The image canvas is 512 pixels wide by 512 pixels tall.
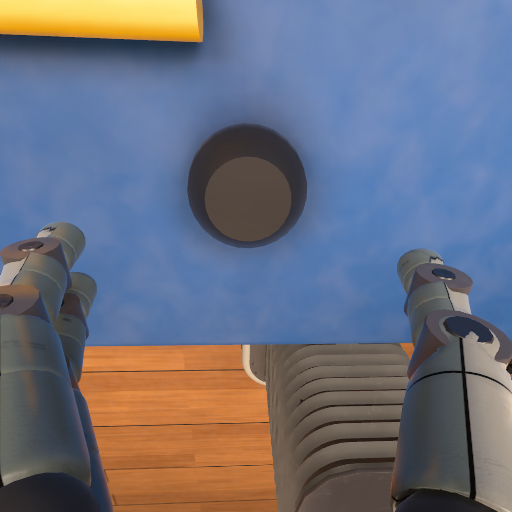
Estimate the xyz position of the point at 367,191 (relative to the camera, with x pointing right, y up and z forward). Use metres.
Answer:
(0.099, 0.057, 0.261)

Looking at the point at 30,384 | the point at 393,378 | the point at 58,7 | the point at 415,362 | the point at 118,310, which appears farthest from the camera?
the point at 393,378

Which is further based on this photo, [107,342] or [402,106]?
[107,342]

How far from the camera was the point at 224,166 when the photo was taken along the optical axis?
193mm

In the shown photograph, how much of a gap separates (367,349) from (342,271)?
0.426 metres

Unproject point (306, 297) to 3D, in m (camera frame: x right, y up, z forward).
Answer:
(0.053, -0.043, 0.310)

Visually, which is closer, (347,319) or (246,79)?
(246,79)

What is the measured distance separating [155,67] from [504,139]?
28.4cm

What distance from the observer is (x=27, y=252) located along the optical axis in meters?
0.091

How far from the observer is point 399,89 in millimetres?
226

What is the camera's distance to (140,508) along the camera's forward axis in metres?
1.896

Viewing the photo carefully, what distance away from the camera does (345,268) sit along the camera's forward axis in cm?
29.6

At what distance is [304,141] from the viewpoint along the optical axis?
0.240 m

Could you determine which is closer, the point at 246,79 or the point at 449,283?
the point at 449,283

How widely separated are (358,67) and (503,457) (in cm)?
24.5

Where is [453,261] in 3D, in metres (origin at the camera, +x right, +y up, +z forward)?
(0.199, -0.006, 0.298)

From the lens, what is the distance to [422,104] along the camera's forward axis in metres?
0.232

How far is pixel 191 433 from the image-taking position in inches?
62.02

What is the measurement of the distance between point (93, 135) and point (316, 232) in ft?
0.665

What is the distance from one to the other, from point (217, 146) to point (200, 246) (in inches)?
4.14

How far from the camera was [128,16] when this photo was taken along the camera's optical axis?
0.174 metres

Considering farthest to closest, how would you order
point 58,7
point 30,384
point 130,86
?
1. point 130,86
2. point 58,7
3. point 30,384
